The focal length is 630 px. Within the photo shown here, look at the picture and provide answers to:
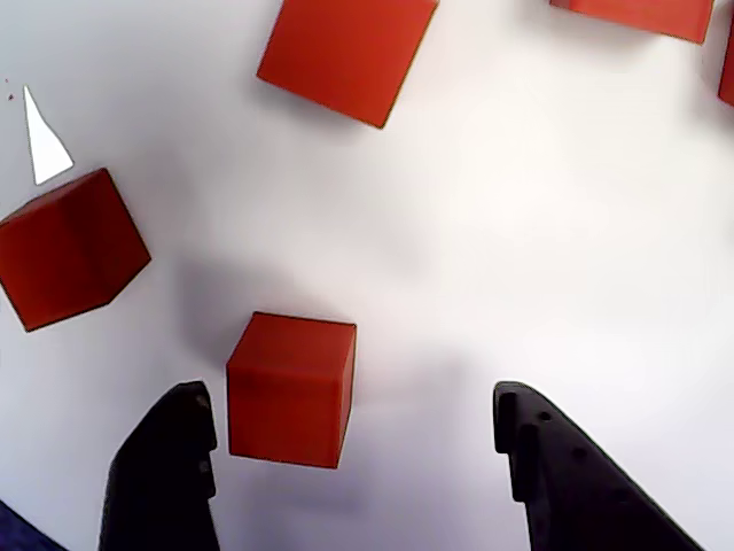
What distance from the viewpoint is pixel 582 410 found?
5.51 inches

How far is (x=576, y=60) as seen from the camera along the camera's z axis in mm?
110

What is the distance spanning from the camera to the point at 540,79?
113 mm

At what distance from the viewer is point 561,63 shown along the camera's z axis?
111 mm

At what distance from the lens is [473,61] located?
11.3 centimetres

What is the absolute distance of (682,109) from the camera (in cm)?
11.1

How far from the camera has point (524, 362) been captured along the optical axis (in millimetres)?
136

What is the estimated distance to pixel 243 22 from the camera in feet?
0.369

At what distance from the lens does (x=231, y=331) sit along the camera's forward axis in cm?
14.0
